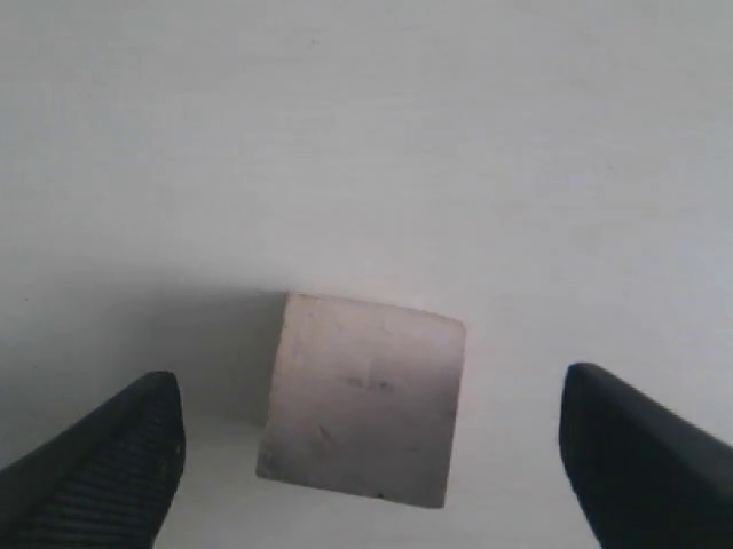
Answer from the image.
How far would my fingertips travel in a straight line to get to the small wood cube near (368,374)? Around 0.8 centimetres to the small wood cube near (368,374).
